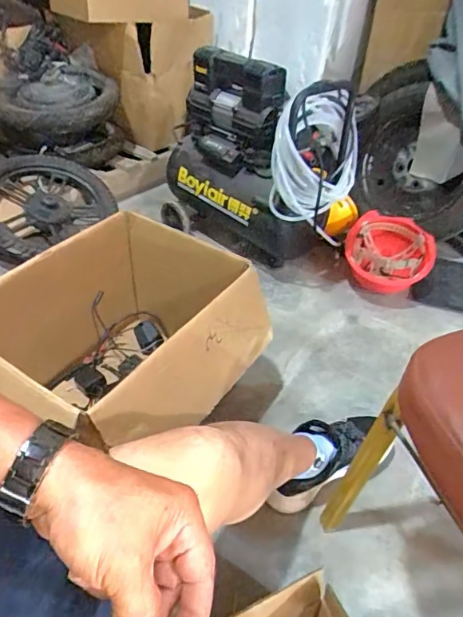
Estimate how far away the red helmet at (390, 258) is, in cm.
129.3
